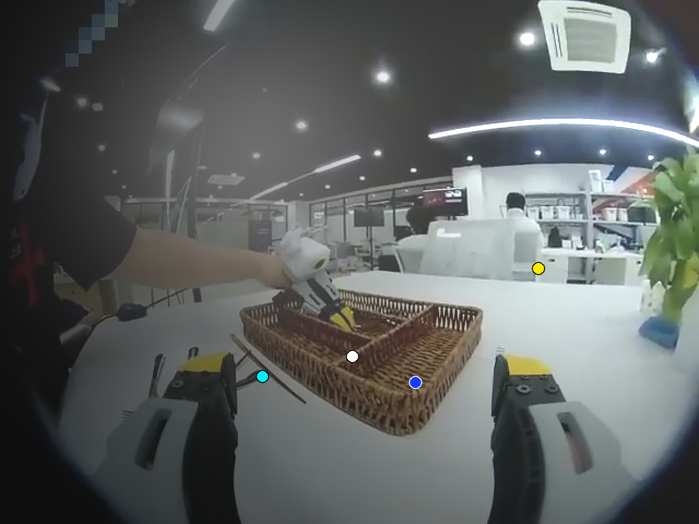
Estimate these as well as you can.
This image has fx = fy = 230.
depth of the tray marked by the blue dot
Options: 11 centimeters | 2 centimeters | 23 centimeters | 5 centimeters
23 centimeters
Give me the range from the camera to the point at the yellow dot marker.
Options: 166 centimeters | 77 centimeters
166 centimeters
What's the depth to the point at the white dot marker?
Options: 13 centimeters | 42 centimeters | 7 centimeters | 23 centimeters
23 centimeters
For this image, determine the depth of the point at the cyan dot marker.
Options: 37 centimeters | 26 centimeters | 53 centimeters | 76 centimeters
26 centimeters
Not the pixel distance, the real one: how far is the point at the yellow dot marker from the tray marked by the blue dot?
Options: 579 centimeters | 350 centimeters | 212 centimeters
212 centimeters
